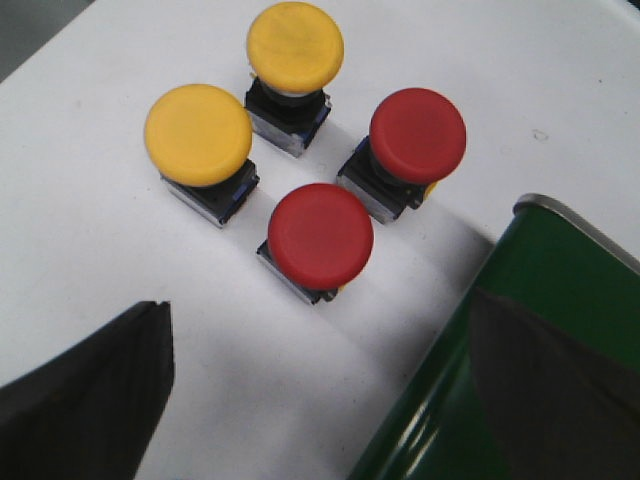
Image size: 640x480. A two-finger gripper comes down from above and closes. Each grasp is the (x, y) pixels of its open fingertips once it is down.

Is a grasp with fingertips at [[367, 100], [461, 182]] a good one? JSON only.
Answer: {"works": true}

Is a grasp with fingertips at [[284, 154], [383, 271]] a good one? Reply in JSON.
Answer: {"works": false, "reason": "misses"}

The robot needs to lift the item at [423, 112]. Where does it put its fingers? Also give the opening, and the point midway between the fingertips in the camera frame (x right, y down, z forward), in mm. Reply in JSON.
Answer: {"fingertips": [[344, 115], [451, 203]], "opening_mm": 61, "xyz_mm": [34, -26, 217]}

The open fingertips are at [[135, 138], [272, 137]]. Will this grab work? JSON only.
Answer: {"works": true}

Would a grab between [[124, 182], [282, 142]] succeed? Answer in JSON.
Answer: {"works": true}

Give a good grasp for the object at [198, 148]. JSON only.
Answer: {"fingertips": [[129, 176], [277, 143]]}

